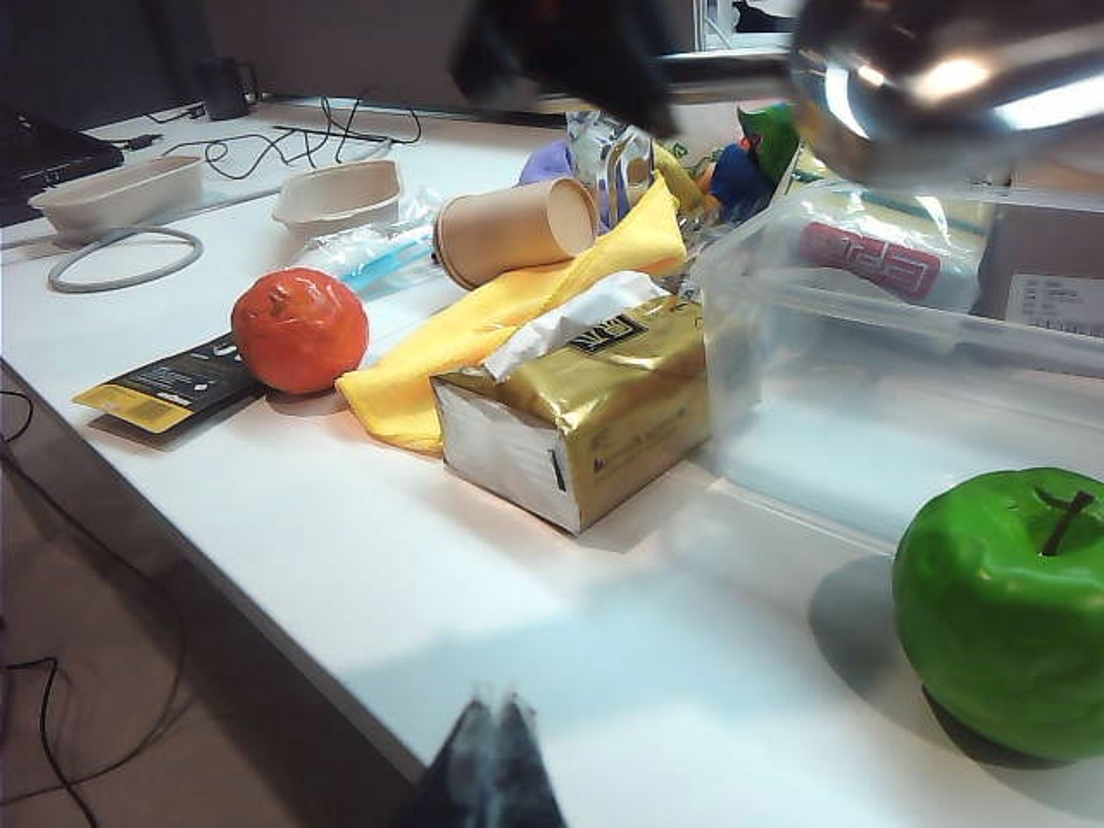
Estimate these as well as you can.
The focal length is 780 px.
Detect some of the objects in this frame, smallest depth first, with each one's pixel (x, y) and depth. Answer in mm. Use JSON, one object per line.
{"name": "green apple", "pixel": [997, 585], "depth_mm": 208}
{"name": "clear plastic box", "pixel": [839, 399], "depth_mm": 301}
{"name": "gold tissue pack", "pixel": [582, 426], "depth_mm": 325}
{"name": "yellow cloth", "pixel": [392, 399], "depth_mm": 439}
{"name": "red tomato", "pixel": [299, 330], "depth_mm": 450}
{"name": "black yellow packet", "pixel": [161, 395], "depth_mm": 488}
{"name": "brown paper cup", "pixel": [480, 238], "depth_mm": 540}
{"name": "beige paper bowl", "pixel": [330, 199], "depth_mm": 797}
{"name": "black laptop", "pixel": [37, 154], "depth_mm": 1089}

